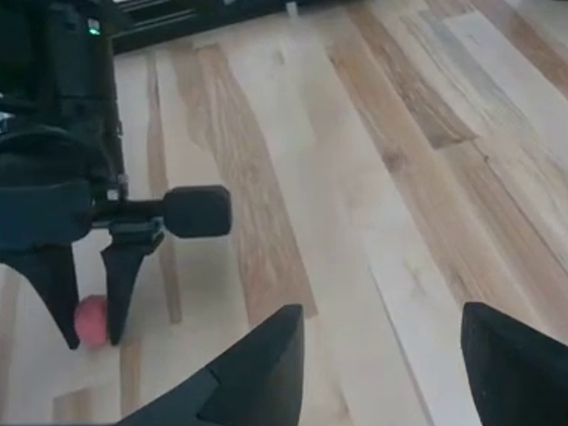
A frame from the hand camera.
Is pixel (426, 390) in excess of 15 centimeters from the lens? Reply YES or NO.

YES

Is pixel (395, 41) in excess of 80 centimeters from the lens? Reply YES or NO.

NO

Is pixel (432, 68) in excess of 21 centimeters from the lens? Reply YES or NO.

YES

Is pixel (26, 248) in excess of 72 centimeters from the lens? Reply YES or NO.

NO

